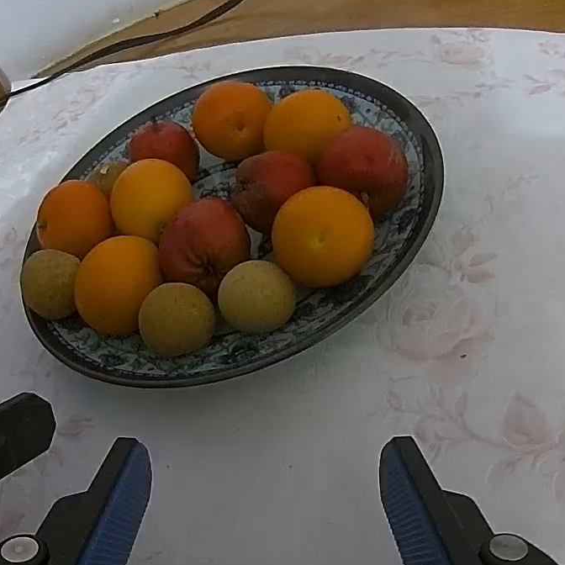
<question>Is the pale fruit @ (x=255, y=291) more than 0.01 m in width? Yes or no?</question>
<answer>yes</answer>
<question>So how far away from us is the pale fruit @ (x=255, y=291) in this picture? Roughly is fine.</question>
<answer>0.15 m</answer>
